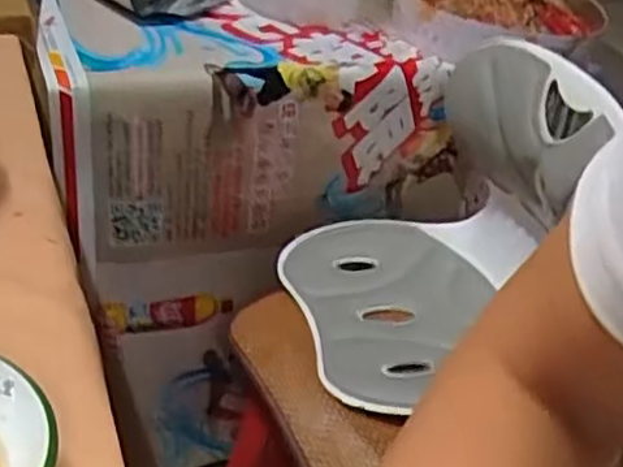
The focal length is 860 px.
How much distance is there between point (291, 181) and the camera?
1.144 meters

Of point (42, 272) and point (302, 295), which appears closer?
point (42, 272)

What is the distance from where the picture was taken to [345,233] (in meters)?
1.154

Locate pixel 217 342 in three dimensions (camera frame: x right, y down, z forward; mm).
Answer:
(-137, 160, 1255)

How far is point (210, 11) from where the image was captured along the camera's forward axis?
1192mm

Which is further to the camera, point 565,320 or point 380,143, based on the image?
point 380,143

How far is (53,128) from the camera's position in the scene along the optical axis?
997mm

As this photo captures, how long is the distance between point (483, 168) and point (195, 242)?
0.428 meters

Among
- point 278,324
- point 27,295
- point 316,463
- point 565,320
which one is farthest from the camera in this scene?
point 278,324

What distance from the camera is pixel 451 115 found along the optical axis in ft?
3.882

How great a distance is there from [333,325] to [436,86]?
0.361 metres

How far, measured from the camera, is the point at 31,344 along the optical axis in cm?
69.7

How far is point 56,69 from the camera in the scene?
1.007m

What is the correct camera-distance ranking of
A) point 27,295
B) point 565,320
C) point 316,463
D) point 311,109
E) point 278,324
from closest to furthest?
point 565,320 → point 27,295 → point 316,463 → point 278,324 → point 311,109

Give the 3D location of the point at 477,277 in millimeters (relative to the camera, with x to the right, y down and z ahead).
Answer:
(213, 57, 1119)

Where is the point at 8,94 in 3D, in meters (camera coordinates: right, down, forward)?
(-0.405, -0.186, 1.130)

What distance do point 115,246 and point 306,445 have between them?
381 millimetres

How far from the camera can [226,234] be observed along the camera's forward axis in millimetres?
1152

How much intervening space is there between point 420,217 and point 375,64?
239 mm

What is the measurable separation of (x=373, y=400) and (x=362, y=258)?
0.809 ft

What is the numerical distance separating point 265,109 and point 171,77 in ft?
0.405

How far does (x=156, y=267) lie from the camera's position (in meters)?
1.142
